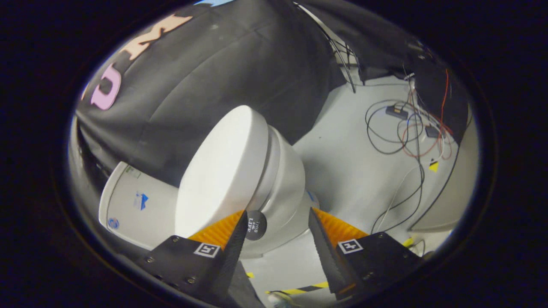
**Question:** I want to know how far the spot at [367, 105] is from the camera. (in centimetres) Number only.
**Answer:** 59.7

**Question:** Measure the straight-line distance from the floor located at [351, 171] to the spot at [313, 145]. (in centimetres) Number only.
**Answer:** 25.8

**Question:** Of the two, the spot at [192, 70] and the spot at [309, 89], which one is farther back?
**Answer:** spot at [309, 89]

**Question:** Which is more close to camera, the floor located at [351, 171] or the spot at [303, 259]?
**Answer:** spot at [303, 259]

